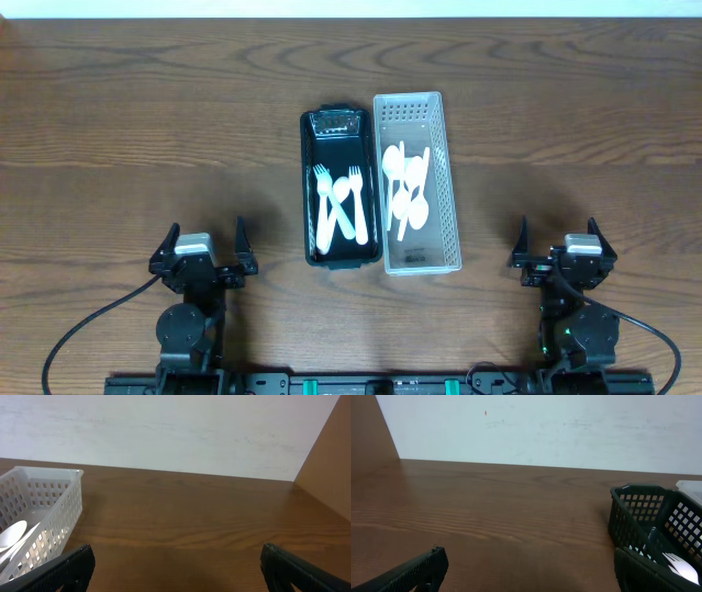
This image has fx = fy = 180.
Looking at the image, how far left or right of the fingertips is the black basket at (x=642, y=512)? Tell me briefly. Answer: 22.7 cm right, more or less.
How far away along the pointing direction is the black basket at (x=642, y=512) from the gripper fingertips? Tell me briefly. Answer: About 22.9 cm.
